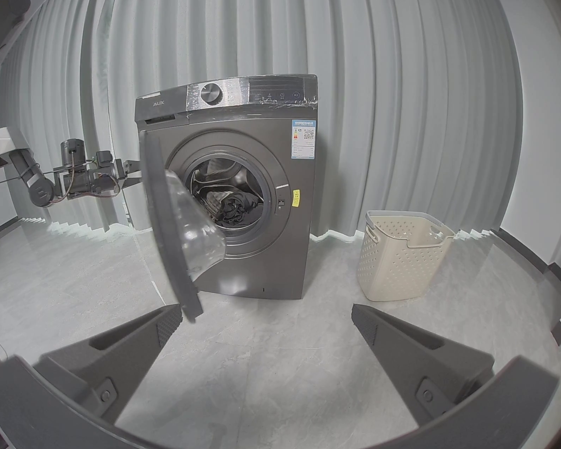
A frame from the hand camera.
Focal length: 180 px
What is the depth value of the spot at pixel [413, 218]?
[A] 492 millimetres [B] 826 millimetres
[B]
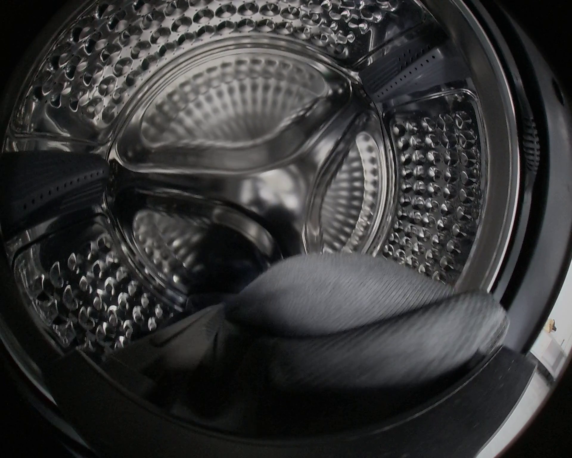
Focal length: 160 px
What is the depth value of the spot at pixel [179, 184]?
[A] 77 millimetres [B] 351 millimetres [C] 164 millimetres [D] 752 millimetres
[C]
